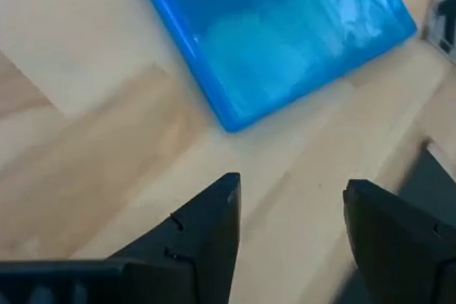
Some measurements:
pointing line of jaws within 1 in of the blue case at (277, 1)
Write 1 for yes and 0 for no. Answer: 0
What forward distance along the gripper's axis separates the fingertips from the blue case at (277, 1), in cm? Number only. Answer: 14.1
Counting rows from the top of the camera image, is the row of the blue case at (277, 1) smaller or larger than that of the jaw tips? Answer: smaller
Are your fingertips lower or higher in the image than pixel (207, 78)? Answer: lower
